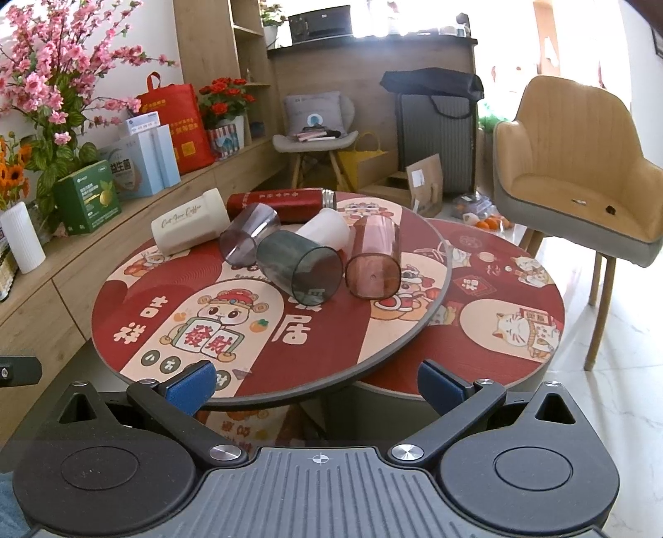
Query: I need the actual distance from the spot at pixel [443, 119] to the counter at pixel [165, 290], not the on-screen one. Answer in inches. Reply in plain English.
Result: The estimated distance from the counter at pixel [165, 290] to the spot at pixel [443, 119] is 64.3 inches.
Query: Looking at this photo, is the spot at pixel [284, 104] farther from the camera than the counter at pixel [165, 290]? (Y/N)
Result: Y
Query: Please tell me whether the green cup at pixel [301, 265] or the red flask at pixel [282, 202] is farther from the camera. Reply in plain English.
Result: Comparing how far the green cup at pixel [301, 265] and the red flask at pixel [282, 202] are from the camera, the farther is the red flask.
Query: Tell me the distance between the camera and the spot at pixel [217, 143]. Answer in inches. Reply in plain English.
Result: The depth of the spot at pixel [217, 143] is 48.0 inches.
